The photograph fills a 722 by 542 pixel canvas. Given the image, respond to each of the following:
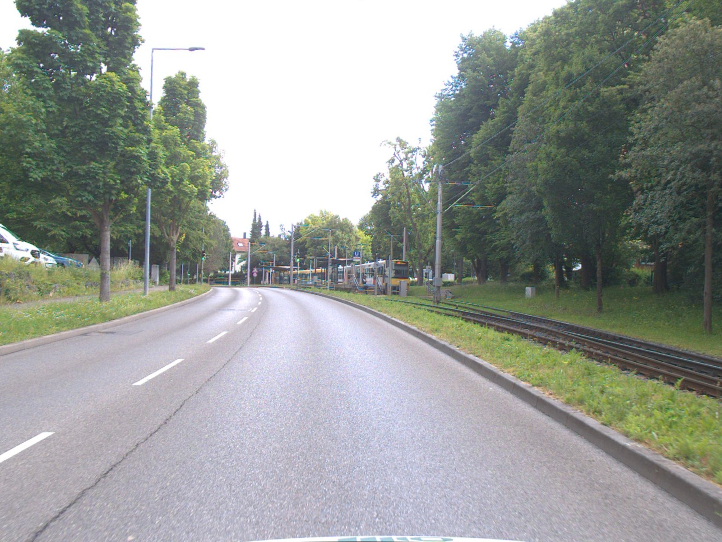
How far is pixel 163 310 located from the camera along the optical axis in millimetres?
26861

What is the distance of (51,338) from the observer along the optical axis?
15224 mm

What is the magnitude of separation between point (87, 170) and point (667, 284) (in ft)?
98.1

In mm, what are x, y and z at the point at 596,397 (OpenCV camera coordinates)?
(2387, 1224, 7406)

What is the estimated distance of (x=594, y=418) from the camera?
6.93 meters

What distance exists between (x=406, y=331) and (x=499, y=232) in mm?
37502

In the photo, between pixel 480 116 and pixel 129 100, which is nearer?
pixel 129 100

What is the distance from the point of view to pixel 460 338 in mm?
14677

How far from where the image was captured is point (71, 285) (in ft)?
103

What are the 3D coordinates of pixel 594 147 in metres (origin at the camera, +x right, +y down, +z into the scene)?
(10.13, -5.11, 31.60)

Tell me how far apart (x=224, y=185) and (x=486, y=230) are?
24.8 meters

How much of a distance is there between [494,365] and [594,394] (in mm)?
3082

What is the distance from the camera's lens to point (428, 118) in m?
68.9

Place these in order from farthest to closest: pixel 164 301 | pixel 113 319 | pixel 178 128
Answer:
pixel 178 128 → pixel 164 301 → pixel 113 319

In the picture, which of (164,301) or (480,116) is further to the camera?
(480,116)

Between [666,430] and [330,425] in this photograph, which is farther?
[330,425]

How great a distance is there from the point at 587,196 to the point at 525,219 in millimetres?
7385

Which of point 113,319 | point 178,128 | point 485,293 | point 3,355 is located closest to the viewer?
point 3,355

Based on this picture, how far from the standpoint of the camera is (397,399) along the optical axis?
876 cm

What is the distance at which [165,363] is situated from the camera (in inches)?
478

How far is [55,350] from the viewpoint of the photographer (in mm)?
13881

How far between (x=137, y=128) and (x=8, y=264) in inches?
304

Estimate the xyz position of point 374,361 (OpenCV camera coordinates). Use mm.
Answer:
(230, 1468, 12414)
